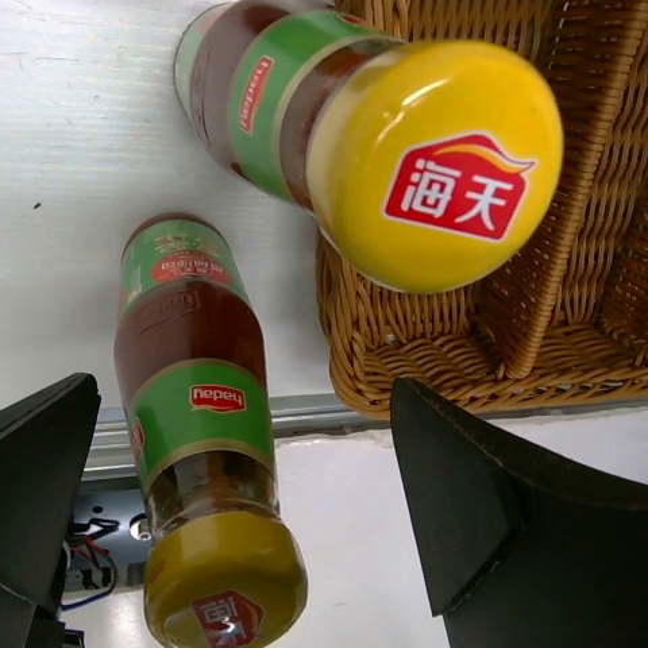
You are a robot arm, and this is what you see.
fingertips to the brown wicker divided tray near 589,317 along approach axis	12.9 cm.
the green-red label near 199,405 left/right from fingers	1.0 cm left.
the yellow-capped bottle near 421,149 left-right relation to gripper	Right.
L/R of the brown wicker divided tray w.r.t. gripper	Right.
camera-to-green-red label near 199,405 distance	13.3 cm.
